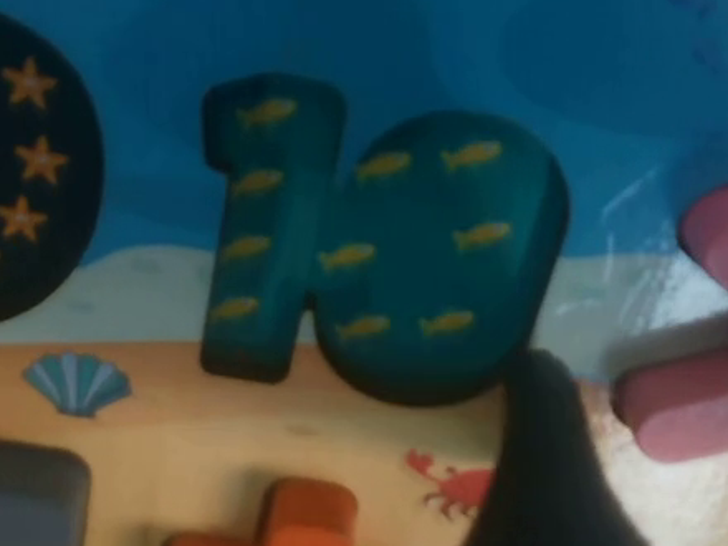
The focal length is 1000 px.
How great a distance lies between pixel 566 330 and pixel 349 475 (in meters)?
0.035

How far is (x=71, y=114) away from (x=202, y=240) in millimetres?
20

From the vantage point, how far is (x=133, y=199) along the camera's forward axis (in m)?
0.115

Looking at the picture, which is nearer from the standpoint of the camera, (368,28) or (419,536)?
(368,28)

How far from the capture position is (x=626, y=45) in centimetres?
10.6

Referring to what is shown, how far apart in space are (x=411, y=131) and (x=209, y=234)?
0.027 metres

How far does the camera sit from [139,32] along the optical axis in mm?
105

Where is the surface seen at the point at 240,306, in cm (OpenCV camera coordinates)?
(-1.5, 0.4, 12.1)

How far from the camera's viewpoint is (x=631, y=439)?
130 mm

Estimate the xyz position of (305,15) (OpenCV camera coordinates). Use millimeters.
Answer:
(-6, -27, 104)

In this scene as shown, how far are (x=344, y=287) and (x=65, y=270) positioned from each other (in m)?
0.033

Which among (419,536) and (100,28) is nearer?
(100,28)

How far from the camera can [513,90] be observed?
0.108 metres

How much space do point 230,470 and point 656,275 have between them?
0.196 ft

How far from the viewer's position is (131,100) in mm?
109

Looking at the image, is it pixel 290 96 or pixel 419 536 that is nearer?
pixel 290 96

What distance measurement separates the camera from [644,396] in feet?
0.402

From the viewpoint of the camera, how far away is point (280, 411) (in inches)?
5.06

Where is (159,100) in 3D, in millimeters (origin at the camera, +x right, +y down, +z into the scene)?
(-22, -19, 109)

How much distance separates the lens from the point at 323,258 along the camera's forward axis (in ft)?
0.391

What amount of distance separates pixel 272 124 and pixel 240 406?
38 millimetres
